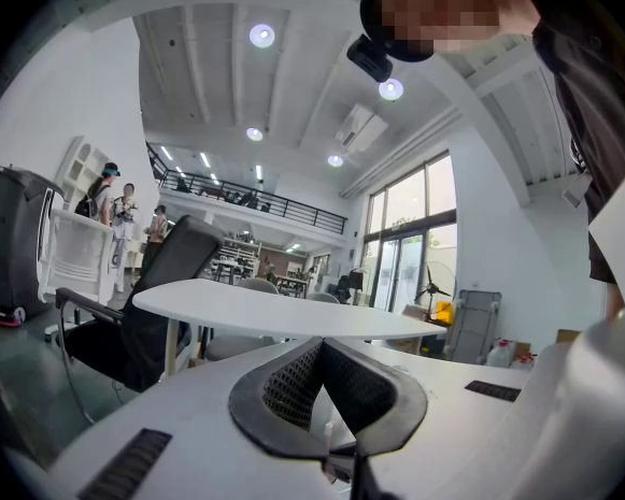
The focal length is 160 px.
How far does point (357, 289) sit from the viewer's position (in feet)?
15.582

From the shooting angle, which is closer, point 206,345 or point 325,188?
point 206,345

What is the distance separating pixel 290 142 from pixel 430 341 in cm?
704.0

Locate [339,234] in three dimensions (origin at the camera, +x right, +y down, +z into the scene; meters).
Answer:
(1.019, -0.577, 6.104)

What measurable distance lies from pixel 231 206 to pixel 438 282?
20.133ft

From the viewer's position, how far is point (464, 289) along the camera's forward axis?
189.3 cm

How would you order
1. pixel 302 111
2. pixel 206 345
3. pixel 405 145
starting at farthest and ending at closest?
pixel 302 111, pixel 405 145, pixel 206 345

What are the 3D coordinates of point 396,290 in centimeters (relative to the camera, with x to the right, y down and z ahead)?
(210.9, 101.9, 373.1)

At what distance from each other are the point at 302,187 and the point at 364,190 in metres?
2.319

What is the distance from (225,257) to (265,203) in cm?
235.1

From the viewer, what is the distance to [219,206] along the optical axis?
16.582 ft

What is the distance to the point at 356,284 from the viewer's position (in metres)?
4.779

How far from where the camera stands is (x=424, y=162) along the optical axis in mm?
3617

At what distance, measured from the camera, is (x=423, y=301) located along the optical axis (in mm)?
2933

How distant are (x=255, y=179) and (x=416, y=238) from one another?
5.863 meters

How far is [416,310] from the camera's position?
2.604m

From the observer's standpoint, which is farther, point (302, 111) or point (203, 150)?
point (203, 150)

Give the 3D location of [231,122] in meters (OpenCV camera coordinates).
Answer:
(-2.933, -4.691, 4.749)

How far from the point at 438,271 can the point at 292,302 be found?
329.7 cm

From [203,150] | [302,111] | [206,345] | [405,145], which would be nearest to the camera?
[206,345]

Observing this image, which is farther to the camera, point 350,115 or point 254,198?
point 254,198

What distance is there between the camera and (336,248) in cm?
622.1

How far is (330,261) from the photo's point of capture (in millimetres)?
6048
